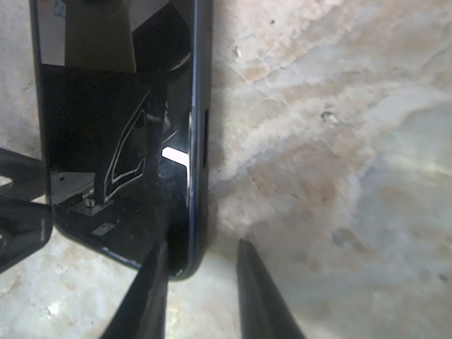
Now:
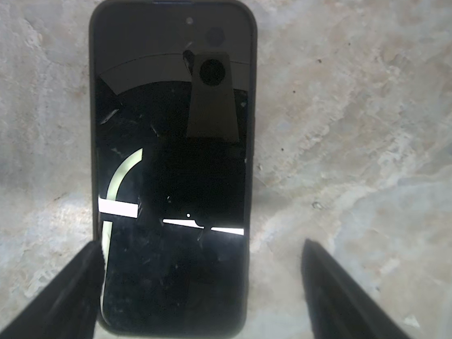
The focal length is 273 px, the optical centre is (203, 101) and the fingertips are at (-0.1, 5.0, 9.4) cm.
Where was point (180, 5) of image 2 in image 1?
out of view
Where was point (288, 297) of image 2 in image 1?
[279, 251]
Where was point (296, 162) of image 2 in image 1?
[295, 43]
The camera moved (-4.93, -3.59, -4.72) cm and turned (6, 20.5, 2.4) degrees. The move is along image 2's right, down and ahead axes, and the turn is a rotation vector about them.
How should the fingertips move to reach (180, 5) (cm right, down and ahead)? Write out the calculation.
Same point in image 1: out of view, so can't triangulate
Depth by eye ≈ 12.1 cm
Right of the camera ≈ -1.0 cm
Down from the camera ≈ -4.0 cm
Offset = (right, down, depth) - fingertips = (-1.0, -4.0, 12.1) - (-0.1, 5.0, 9.4) = (-0.9, -9.0, 2.7) cm
Would closing now pinch that exact spot? no
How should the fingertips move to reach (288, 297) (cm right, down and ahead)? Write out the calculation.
Same point in image 1: (279, 251)
Lens distortion: small
With the camera's turn undone = (279, 251) rotated by (-6, -20.5, -2.4) degrees = (188, 282)
Shift in x = 188 - 288 = -100 px
Pixels from centre = 188 - 203 = -15 px
Depth = (focal length · move right - pixels from centre · move ahead) / shift = (273 · (-4.93) - (-15) · (-4.72)) / (-100) = (-1345.89 - 70.8) / (-100) = -1416.69 / (-100) = 14.2 cm
Right of the camera ≈ 4.5 cm
Down from the camera ≈ 9.6 cm
Offset = (right, down, depth) - fingertips = (4.5, 9.6, 14.2) - (-0.1, 5.0, 9.4) = (4.6, 4.6, 4.8) cm
Would closing now pinch that exact spot? no
